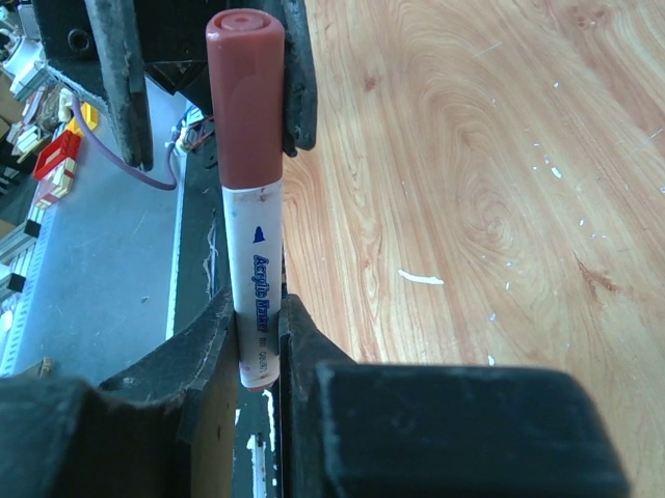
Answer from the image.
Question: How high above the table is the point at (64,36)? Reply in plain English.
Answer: Measured up from the table, the point at (64,36) is at 25.1 cm.

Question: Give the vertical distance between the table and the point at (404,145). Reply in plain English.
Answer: The point at (404,145) is 0.0 cm above the table.

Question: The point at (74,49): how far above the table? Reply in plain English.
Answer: The point at (74,49) is 24.7 cm above the table.

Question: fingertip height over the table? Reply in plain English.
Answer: The fingertips are 17.0 cm off the table.

